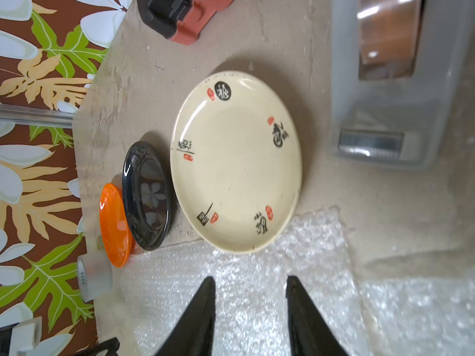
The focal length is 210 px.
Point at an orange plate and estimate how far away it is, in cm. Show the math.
Pixel: (118, 238)
Opposite edges: (104, 185), (124, 265)
Apparent size = √((124 - 104)² + (265 - 185)²) = 82 px
Physical size ≈ 15.2 cm
Depth = focal length · physical size / apparent size = 210 · 15.2 / 82 = 38.9 cm
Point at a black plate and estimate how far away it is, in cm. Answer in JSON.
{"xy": [146, 181], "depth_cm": 31.5}
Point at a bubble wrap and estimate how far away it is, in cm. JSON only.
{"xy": [162, 276], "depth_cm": 31.7}
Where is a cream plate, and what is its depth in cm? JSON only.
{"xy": [234, 144], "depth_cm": 20.2}
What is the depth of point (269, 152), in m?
0.177
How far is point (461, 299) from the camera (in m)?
0.108
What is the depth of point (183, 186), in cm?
23.9
